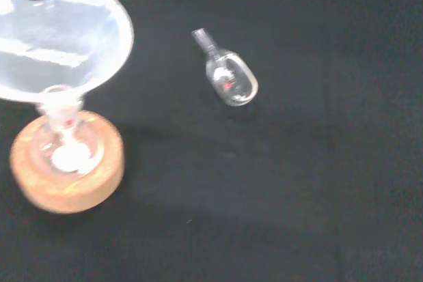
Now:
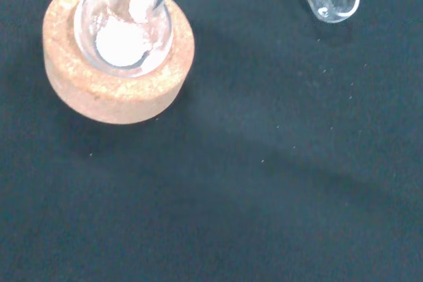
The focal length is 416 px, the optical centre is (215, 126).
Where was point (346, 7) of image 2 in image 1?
[249, 92]
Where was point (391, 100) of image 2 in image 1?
[295, 156]
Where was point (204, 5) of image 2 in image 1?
[139, 112]
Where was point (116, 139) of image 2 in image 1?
[73, 224]
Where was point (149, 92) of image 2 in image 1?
[88, 187]
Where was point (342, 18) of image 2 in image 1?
[246, 101]
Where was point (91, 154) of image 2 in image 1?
[55, 237]
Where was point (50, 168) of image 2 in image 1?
[27, 252]
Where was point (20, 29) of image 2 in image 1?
[4, 157]
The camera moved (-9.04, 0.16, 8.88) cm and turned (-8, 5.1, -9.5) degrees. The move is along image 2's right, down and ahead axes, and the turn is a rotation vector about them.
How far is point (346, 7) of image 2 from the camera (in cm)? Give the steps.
Match in image 1: (249, 92)
Lens distortion: small
With the camera's turn undone = (249, 92) rotated by (8, -5.1, 9.5) degrees = (222, 36)
Shift in x = 222 − 346 = -124 px
Pixels from centre = 222 − 215 = 7 px
Depth = (focal length × move right − pixels from centre × move ahead) / shift = (416 × (-9.04) − 7 × 8.88) / (-124) = (-3760.64 − 62.16) / (-124) = -3822.8 / (-124) = 30.8 cm
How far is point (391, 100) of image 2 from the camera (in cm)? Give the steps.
Match in image 1: (295, 156)
Lens distortion: small
With the camera's turn undone = (295, 156) rotated by (8, -5.1, 9.5) degrees = (256, 108)
Shift in x = 256 − 391 = -135 px
Pixels from centre = 256 − 215 = 41 px
Depth = (focal length × move right − pixels from centre × move ahead) / shift = (416 × (-9.04) − 41 × 8.88) / (-135) = (-3760.64 − 364.08) / (-135) = -4124.72 / (-135) = 30.6 cm
